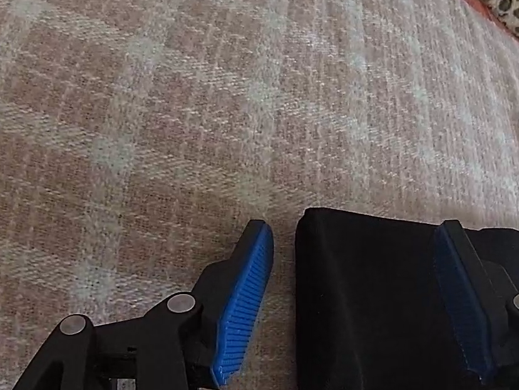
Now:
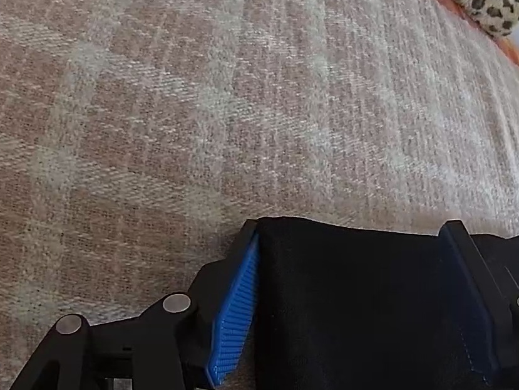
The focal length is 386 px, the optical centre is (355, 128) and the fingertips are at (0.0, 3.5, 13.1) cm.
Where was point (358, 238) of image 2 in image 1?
[389, 227]
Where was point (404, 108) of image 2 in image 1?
[435, 106]
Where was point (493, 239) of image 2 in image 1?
[514, 234]
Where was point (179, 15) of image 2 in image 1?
[229, 13]
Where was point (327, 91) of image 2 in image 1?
[365, 88]
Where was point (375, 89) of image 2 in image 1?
[408, 88]
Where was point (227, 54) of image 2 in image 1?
[274, 52]
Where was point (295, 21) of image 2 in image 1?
[336, 21]
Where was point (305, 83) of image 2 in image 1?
[345, 80]
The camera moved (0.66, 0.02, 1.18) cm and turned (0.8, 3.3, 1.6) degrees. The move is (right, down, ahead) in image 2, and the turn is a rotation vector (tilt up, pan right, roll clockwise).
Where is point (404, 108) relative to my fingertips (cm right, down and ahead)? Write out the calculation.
Match in image 1: (435, 106)
Lens distortion: small
Without the rotation = (435, 106) rotated by (-0.8, -3.3, -1.6) degrees = (411, 110)
Shift in x = 411 - 404 = 7 px, too small to triangulate
Depth ≈ 21.9 cm
Right of the camera = (x - centre x) * depth / focal length = (404 - 355) * 21.9 / 386 = 2.8 cm
Down from the camera = (y - centre y) * depth / focal length = (108 - 128) * 21.9 / 386 = -1.1 cm
Offset = (right, down, depth) - fingertips = (2.8, -1.1, 21.9) - (0.0, 3.5, 13.1) = (2.8, -4.6, 8.8) cm
Would closing now pinch that exact spot? no
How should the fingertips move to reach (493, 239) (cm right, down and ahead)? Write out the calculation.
Match in image 1: (514, 234)
Lens distortion: too large to triangulate
Depth ≈ 20.3 cm
Right of the camera ≈ 7.8 cm
Down from the camera ≈ 6.3 cm
Offset = (right, down, depth) - fingertips = (7.8, 6.3, 20.3) - (0.0, 3.5, 13.1) = (7.8, 2.8, 7.2) cm
Would closing now pinch that exact spot? no
